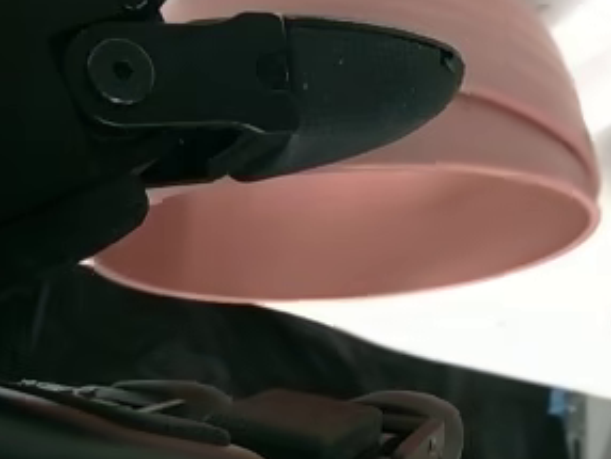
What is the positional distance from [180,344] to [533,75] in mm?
705

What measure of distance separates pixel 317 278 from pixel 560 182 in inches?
4.34

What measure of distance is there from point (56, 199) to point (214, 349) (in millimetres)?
749

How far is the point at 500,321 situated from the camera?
0.506m

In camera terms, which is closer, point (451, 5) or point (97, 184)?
point (97, 184)

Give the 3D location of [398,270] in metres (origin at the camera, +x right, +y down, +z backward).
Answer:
(0.028, 0.012, -0.254)

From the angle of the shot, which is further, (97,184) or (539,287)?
(539,287)

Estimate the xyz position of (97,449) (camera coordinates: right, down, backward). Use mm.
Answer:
(-20, 22, -82)

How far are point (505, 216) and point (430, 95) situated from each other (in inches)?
5.50

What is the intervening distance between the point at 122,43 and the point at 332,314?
43.9 cm

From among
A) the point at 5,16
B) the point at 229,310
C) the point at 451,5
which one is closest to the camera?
the point at 5,16

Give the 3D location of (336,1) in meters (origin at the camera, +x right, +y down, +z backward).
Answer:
(0.005, -0.037, -0.138)

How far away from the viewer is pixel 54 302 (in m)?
0.794

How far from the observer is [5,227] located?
0.300ft

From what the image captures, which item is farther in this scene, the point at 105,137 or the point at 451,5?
the point at 451,5

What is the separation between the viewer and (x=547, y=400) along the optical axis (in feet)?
3.306

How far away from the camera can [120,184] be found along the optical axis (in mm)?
100

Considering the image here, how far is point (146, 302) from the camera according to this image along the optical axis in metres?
0.817

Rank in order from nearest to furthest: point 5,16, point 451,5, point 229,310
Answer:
point 5,16 → point 451,5 → point 229,310

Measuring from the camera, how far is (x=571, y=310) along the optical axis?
0.474 metres

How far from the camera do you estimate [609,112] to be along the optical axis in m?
0.280

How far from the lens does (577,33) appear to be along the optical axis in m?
0.239
